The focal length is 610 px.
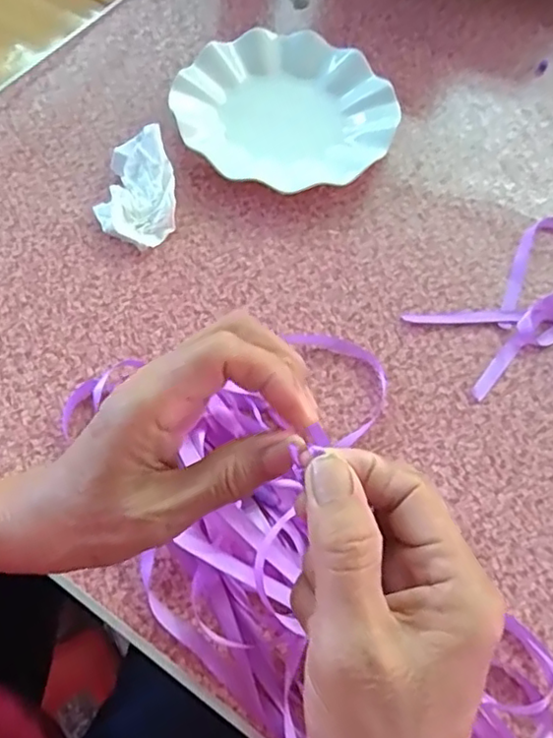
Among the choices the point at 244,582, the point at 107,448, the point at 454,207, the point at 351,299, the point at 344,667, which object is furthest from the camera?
the point at 454,207

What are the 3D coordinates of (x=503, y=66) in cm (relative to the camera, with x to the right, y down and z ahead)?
(21.6, -29.0, 57.0)

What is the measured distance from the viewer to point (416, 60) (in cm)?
56.4

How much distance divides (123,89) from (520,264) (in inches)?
14.52

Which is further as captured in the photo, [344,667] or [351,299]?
[351,299]

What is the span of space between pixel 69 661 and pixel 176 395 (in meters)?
0.727

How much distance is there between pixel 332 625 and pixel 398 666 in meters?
0.023

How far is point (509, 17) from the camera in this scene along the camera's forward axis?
0.598 meters

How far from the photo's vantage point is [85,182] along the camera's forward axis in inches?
18.60

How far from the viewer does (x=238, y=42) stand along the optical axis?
52.5 cm

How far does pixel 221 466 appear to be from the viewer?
239mm

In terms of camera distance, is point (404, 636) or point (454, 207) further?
point (454, 207)

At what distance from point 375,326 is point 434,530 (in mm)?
238

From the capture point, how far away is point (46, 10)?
0.612m

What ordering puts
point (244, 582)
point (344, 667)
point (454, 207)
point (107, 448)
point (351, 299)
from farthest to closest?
point (454, 207) > point (351, 299) > point (244, 582) > point (107, 448) > point (344, 667)

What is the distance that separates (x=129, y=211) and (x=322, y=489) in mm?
309

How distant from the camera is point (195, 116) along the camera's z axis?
48.6 cm

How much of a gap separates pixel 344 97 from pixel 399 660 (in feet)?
1.517

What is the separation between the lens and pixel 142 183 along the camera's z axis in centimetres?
46.1

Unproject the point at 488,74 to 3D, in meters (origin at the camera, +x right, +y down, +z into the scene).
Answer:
(0.200, -0.280, 0.565)

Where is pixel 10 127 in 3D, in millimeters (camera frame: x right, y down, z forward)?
(-225, -205, 488)

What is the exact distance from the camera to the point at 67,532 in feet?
0.804

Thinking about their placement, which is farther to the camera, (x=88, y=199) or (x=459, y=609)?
(x=88, y=199)
